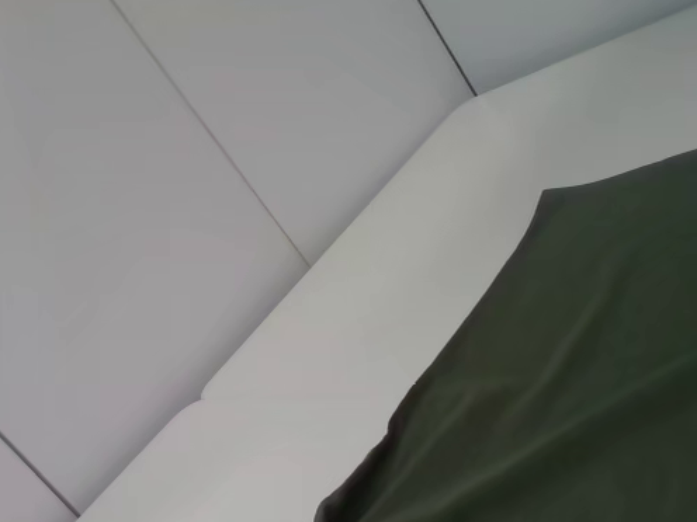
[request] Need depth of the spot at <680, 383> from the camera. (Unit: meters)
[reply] about 0.450 m
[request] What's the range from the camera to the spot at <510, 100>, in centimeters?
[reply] about 108.8 cm
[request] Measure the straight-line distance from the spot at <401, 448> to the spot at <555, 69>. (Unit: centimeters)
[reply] about 67.1 cm
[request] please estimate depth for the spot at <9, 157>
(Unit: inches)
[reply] about 32.9 in
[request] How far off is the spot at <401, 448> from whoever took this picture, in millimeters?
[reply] about 559 mm
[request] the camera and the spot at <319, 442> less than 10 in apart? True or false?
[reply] false
